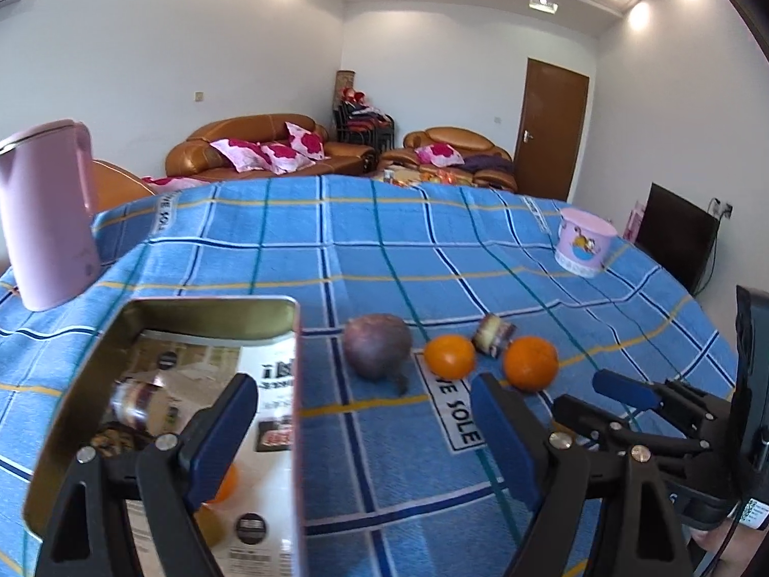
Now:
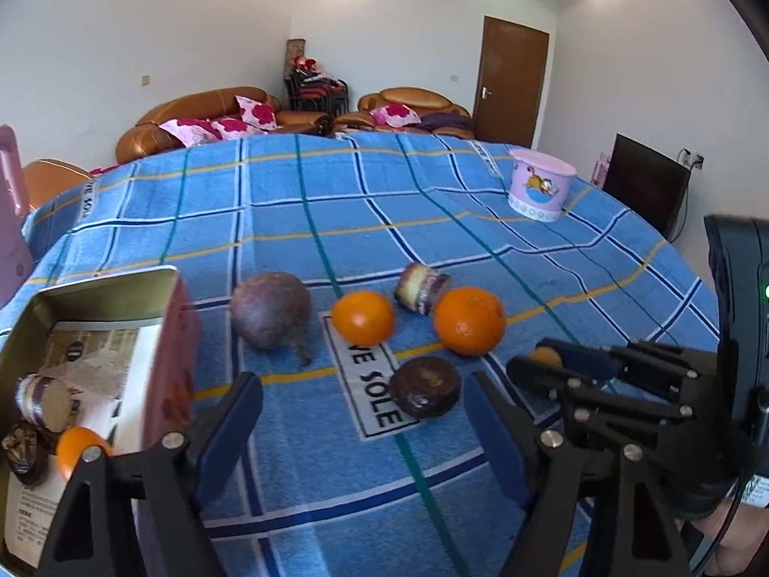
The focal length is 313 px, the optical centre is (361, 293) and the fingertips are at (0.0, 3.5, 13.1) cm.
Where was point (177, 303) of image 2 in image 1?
[299, 332]
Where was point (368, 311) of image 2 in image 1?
[456, 352]
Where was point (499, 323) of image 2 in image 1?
[554, 367]
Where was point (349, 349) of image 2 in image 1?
[437, 381]
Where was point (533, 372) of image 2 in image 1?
[578, 411]
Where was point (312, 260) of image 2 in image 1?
[397, 302]
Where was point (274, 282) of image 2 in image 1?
[389, 323]
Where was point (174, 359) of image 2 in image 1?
[301, 381]
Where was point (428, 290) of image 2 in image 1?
[501, 337]
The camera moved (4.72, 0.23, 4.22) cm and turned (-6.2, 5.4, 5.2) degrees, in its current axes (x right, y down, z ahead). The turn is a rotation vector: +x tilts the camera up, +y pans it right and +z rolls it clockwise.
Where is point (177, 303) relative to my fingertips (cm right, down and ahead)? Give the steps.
In image 1: (299, 332)
Lens distortion: too large to triangulate
Estimated depth ≈ 15.6 cm
Right of the camera ≈ -10.5 cm
Down from the camera ≈ 0.5 cm
From the fingertips = (right, down, depth) − fingertips = (-10.5, 0.5, 15.6) − (0.0, 3.5, 13.1) = (-10.5, -3.0, 2.5) cm
Would the fingertips close on that exact spot? no
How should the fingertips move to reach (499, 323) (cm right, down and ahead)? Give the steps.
In image 1: (554, 367)
Lens distortion: too large to triangulate
Estimated depth ≈ 17.9 cm
Right of the camera ≈ 8.4 cm
Down from the camera ≈ 1.8 cm
From the fingertips = (right, down, depth) − fingertips = (8.4, 1.8, 17.9) − (0.0, 3.5, 13.1) = (8.4, -1.7, 4.8) cm
Would the fingertips close on that exact spot? no
